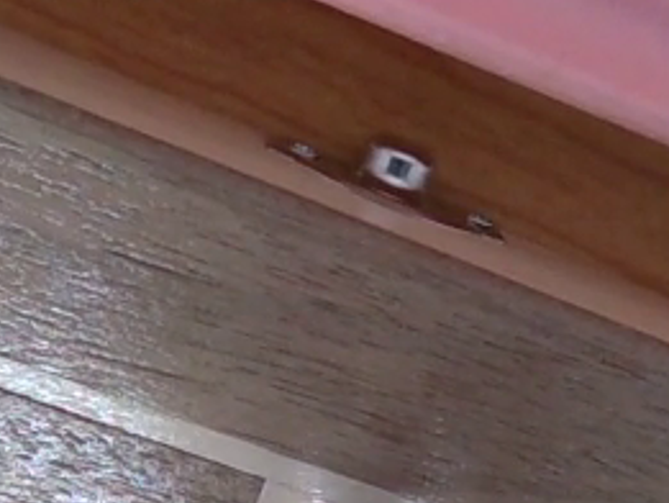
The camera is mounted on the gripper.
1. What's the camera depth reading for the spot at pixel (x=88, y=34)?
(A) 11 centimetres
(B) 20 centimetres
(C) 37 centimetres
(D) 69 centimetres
(A)
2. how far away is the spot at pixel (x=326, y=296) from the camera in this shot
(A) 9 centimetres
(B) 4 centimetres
(A)
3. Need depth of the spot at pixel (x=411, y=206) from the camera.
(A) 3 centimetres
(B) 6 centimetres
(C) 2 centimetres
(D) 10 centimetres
(D)
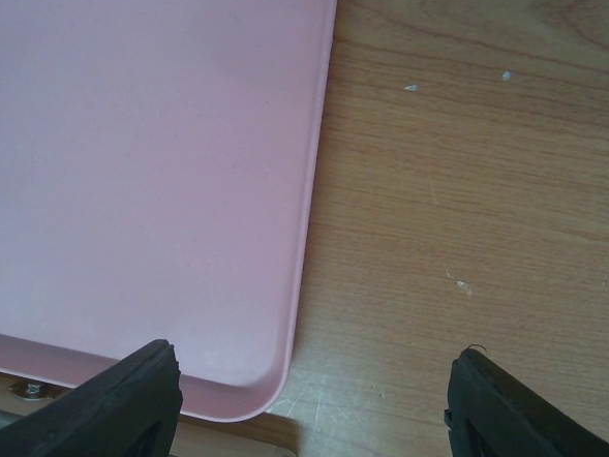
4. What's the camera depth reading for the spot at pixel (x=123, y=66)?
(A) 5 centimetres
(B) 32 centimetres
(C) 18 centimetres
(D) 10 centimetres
(C)
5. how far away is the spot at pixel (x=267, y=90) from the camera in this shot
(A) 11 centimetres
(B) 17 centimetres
(B)
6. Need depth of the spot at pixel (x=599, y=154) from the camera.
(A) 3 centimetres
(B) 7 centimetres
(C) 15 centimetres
(C)
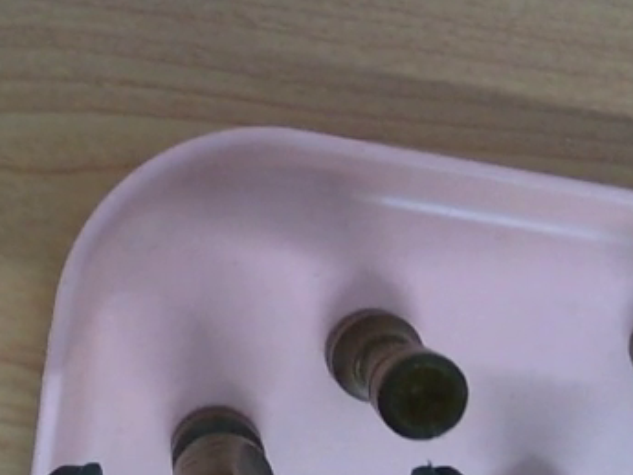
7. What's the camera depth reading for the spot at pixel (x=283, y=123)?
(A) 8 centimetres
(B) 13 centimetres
(B)
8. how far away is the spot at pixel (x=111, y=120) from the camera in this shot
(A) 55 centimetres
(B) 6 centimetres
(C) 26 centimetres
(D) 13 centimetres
(D)
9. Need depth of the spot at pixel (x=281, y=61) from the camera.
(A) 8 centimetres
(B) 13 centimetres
(B)
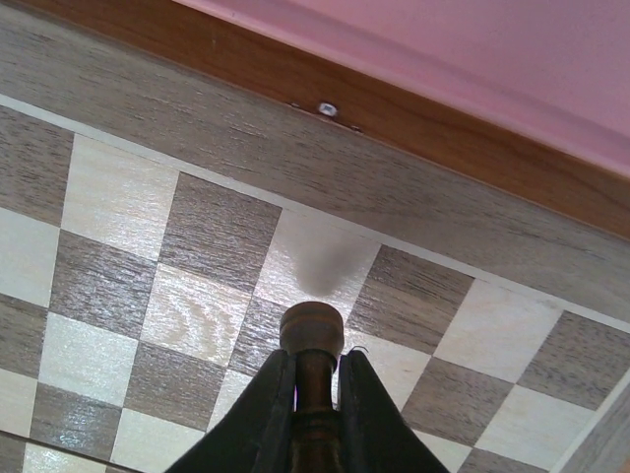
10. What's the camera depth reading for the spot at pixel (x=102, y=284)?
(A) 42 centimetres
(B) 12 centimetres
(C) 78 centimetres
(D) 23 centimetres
(B)
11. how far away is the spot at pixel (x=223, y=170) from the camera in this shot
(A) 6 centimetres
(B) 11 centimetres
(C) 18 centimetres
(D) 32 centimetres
(B)
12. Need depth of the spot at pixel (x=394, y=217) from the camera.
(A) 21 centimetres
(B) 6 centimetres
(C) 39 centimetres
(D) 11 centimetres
(D)
